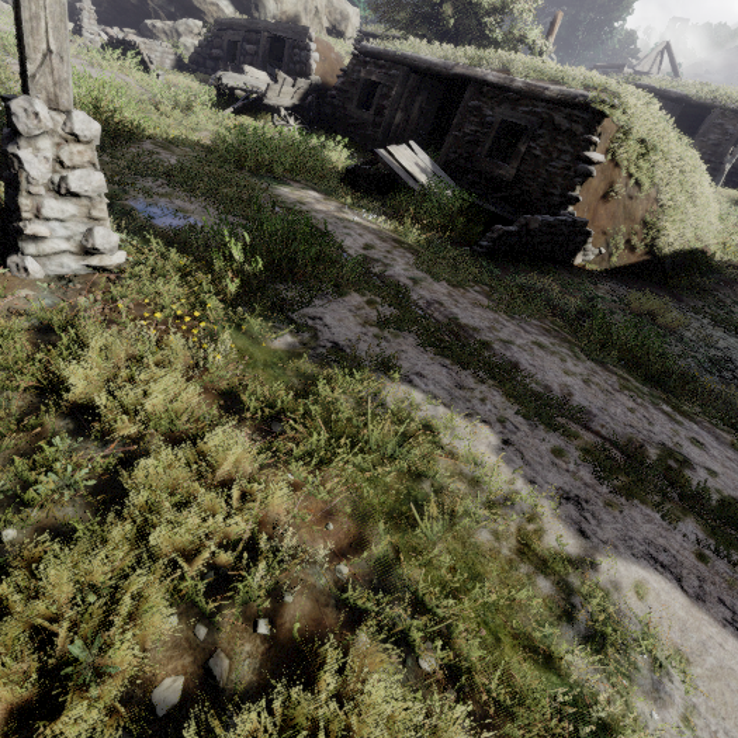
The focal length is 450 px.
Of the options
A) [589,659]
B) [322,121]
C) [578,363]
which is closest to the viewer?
[589,659]

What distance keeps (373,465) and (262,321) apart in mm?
1725

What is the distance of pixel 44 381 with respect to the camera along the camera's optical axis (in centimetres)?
254

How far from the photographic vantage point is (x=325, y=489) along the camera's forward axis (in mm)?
2653

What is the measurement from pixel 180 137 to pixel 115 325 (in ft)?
20.3

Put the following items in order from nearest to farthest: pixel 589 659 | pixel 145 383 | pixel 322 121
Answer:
pixel 589 659
pixel 145 383
pixel 322 121

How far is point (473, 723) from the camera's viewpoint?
6.08 ft

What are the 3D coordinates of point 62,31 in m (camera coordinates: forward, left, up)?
(3.01, 2.21, 2.44)

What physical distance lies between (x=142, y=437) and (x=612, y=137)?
34.1ft

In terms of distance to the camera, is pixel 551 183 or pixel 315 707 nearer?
pixel 315 707

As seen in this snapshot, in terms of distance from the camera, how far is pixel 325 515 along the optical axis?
102 inches

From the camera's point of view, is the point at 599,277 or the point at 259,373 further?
the point at 599,277

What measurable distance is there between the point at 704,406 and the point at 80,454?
6.10 m

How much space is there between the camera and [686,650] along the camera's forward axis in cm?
247

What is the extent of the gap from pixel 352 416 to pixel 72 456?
170 cm

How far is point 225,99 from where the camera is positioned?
1262 centimetres

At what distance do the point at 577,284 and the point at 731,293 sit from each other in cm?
545

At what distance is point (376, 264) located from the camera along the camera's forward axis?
5.76 metres

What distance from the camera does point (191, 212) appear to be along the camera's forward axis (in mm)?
5022

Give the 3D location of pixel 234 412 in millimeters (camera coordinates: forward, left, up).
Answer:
(2976, 906, -284)

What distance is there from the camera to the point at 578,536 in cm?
287

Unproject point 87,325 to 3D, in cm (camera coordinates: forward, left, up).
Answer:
(319, 207, 33)

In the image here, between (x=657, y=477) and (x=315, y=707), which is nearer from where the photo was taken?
(x=315, y=707)
